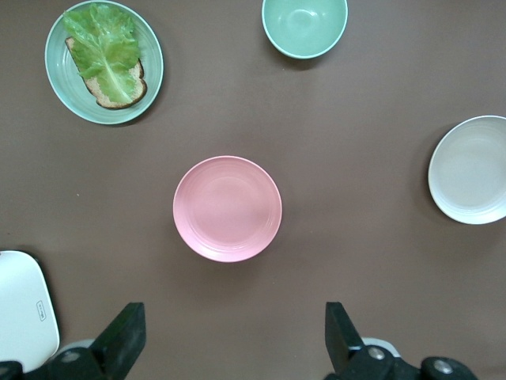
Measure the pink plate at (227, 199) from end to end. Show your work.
Actual size ≈ 19.8 cm
Edges: (173, 209), (281, 209)
Size in pixels = 281 − 173 = 108 px
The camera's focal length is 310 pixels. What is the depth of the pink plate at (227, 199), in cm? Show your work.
Distance = focal length × actual size ÷ size in pixels = 310 × 19.8 ÷ 108 = 56.8 cm
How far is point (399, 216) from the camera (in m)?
0.586
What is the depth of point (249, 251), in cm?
57.8
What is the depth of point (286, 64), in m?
0.540
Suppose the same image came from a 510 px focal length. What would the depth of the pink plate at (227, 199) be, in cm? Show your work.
Distance = focal length × actual size ÷ size in pixels = 510 × 19.8 ÷ 108 = 93.5 cm
